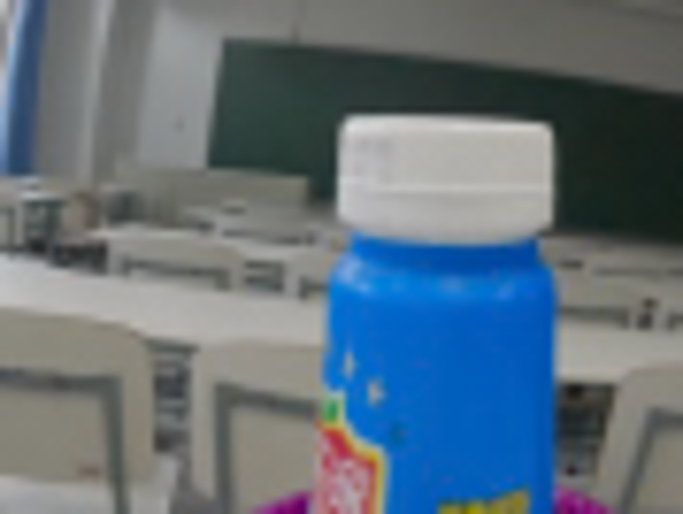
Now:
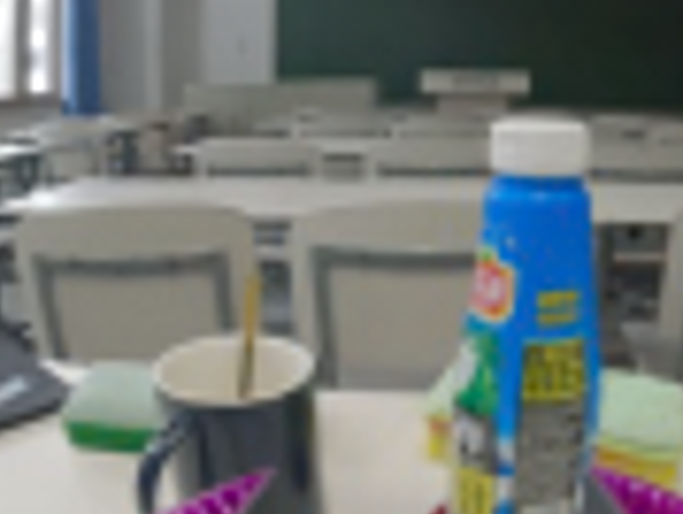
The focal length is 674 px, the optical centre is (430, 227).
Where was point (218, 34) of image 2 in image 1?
[157, 110]
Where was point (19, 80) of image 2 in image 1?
out of view
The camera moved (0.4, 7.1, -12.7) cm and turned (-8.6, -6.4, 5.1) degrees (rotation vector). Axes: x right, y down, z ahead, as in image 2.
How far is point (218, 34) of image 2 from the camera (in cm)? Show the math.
Same point in image 1: (157, 110)
Lens distortion: too large to triangulate
Depth ≈ 608.5 cm
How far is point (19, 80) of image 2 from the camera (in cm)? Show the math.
Same point in image 1: out of view, so can't triangulate
Depth ≈ 462.3 cm
